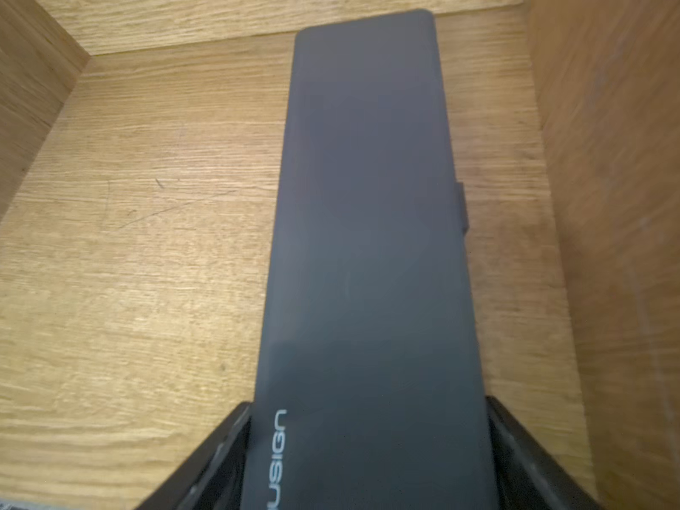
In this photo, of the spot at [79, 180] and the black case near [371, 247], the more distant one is the spot at [79, 180].
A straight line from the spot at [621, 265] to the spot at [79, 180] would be 0.265 meters long.
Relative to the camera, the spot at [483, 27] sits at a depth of 0.155 meters.
